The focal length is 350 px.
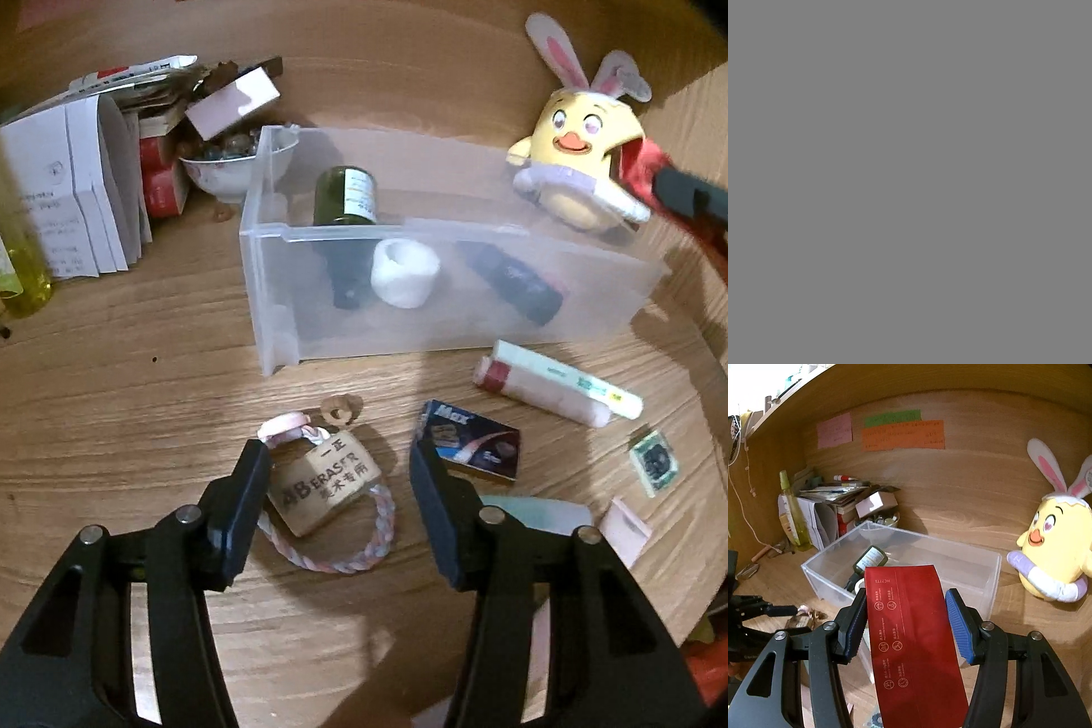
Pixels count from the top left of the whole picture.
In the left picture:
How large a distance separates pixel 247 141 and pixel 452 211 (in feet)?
0.604

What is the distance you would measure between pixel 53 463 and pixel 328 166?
25.9 cm

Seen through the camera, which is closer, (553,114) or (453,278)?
(453,278)

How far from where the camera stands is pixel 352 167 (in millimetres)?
191

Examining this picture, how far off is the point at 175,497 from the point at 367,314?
4.39 inches

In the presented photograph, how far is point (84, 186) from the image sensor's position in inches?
5.33

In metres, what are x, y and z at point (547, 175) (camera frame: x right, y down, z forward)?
(0.178, -0.176, 0.256)

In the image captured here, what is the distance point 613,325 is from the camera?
198 millimetres

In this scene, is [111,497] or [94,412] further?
[94,412]

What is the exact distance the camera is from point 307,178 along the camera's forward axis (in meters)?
0.230

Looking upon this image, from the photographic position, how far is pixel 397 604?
0.102 m

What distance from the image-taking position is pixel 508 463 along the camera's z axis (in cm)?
13.6

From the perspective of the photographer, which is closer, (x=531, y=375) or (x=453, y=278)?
(x=453, y=278)

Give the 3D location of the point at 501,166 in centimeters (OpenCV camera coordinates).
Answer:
(12.2, -16.9, 24.5)

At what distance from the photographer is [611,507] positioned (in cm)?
12.9

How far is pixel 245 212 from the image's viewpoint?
107mm

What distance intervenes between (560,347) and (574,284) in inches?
2.25
